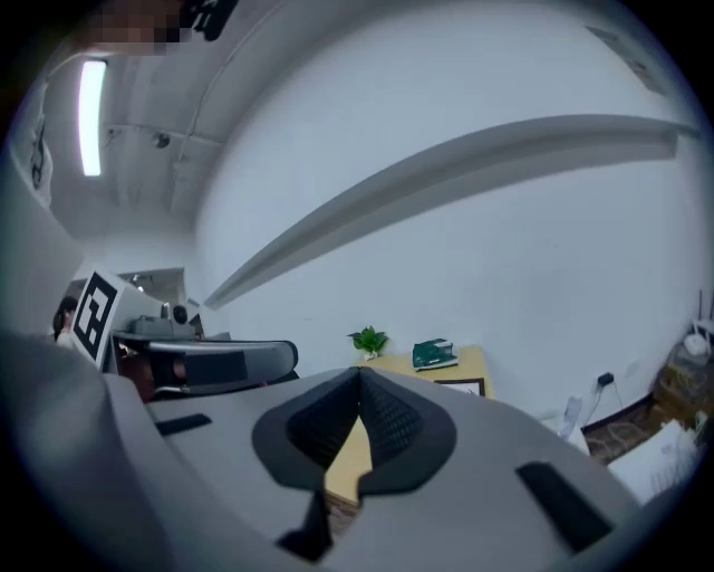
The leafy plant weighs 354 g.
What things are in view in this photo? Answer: A gripper, a table, a green plant, a dark green and white item, a black-and-white marker, a ceiling light, a person, papers and cables
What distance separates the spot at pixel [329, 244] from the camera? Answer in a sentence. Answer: The spot at pixel [329, 244] sits about 894 millimetres away.
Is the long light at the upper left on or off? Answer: On
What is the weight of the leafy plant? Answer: The leafy plant weighs 354 g.
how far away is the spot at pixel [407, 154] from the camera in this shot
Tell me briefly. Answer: Around 484 millimetres.
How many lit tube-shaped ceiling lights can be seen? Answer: One
